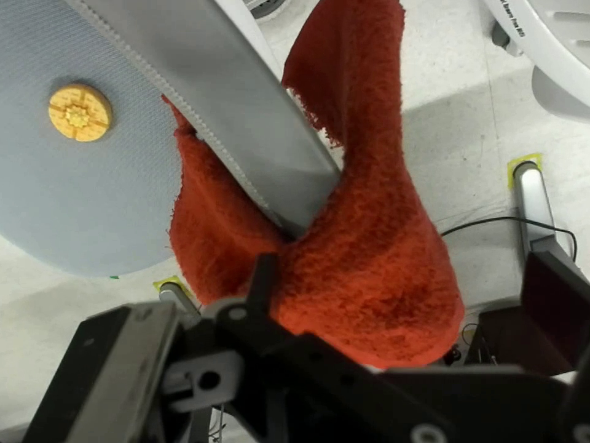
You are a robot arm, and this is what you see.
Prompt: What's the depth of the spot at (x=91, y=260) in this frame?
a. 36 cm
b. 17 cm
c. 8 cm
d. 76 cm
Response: d

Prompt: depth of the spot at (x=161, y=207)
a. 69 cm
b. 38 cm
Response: a

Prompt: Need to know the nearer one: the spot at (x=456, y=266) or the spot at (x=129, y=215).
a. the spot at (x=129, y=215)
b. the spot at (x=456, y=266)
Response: a

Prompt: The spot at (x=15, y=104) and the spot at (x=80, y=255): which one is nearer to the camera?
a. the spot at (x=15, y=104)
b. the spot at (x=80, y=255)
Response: a

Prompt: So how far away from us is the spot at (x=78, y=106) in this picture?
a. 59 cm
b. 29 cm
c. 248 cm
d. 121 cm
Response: a

